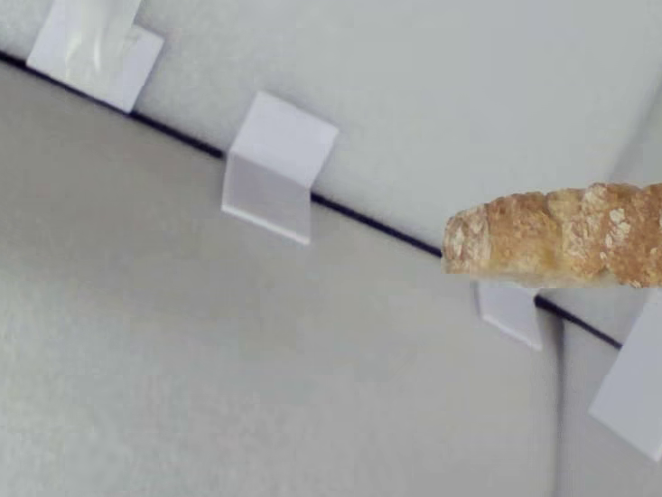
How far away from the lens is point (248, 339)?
0.464 m

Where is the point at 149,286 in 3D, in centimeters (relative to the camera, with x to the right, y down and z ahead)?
(-12.1, 2.6, 44.8)

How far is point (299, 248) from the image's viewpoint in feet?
1.725

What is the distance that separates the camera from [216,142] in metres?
0.539

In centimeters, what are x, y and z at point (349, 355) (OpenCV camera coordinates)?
(1.3, 7.9, 49.6)

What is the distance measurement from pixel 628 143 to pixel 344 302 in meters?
0.326

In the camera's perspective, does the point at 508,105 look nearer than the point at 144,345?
No

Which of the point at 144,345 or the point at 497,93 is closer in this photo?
the point at 144,345

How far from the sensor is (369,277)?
1.791 feet

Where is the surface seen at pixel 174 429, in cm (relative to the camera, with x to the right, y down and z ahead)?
(-9.4, 10.9, 40.7)

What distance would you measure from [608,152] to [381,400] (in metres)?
0.333

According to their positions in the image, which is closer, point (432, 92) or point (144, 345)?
point (144, 345)

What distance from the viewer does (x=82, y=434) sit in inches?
15.02

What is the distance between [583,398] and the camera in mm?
574

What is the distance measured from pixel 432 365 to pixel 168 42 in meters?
0.318

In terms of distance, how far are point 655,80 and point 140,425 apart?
53.9 centimetres

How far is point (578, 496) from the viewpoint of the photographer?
538 mm

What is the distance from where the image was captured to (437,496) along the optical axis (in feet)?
1.540

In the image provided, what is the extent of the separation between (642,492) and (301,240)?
0.324m

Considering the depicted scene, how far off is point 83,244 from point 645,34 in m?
0.511

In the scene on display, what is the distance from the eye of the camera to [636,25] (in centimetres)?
60.5
